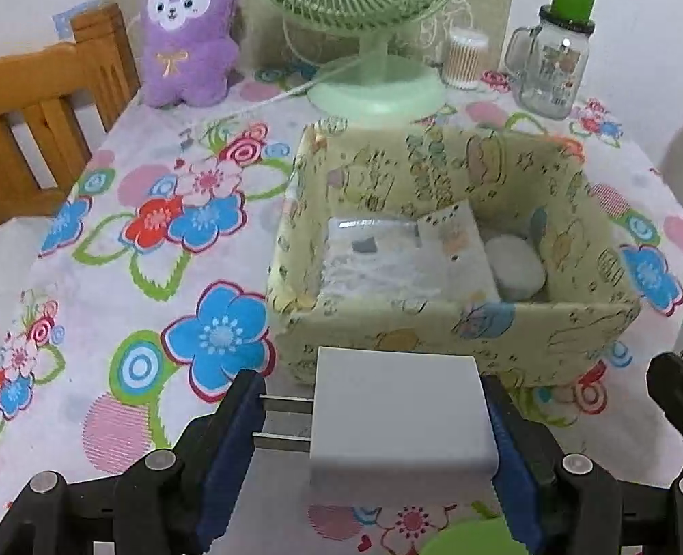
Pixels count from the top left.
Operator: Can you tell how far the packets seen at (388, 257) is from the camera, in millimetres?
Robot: 284 mm
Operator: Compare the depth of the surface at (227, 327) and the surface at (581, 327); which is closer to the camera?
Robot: the surface at (581, 327)
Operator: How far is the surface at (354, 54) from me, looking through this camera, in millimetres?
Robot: 543 mm
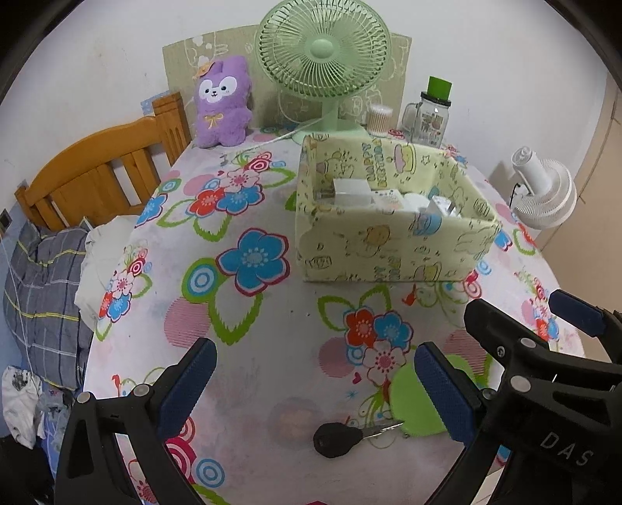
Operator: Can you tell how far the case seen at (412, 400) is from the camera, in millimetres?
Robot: 172 mm
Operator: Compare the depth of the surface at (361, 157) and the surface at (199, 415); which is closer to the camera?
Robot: the surface at (199, 415)
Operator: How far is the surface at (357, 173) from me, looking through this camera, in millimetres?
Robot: 293 mm
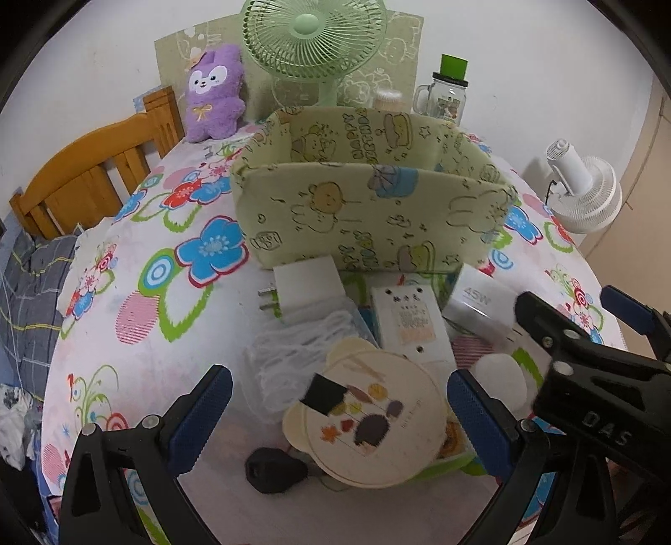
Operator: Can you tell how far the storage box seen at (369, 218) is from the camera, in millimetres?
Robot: 162 mm
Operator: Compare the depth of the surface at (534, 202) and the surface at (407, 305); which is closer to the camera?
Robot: the surface at (407, 305)
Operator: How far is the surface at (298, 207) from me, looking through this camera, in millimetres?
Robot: 155 mm
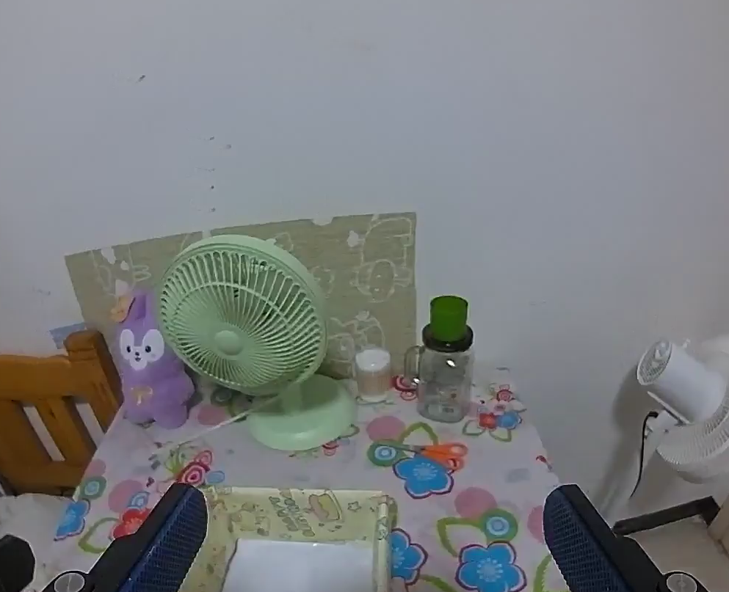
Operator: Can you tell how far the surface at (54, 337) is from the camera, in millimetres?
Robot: 722 mm
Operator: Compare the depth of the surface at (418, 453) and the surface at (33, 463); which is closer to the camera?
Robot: the surface at (418, 453)
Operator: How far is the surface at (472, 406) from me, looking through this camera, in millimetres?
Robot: 687 mm
